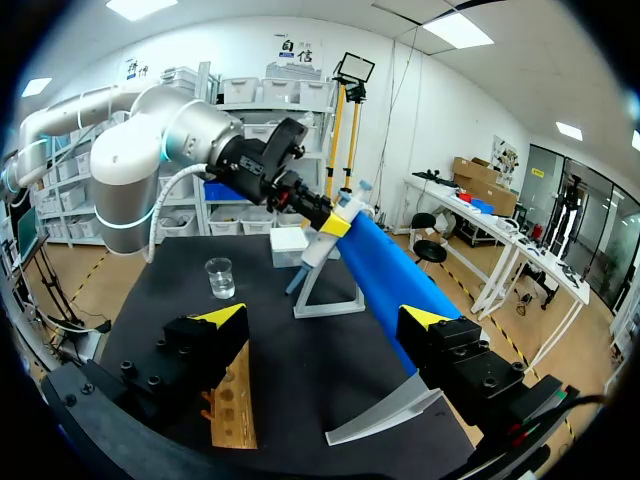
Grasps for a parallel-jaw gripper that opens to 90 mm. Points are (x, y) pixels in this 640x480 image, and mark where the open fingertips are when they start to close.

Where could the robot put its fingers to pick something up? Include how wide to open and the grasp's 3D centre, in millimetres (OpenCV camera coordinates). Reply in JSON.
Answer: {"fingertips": [[204, 279], [237, 272]], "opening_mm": 85, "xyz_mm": [-247, 101, 453]}

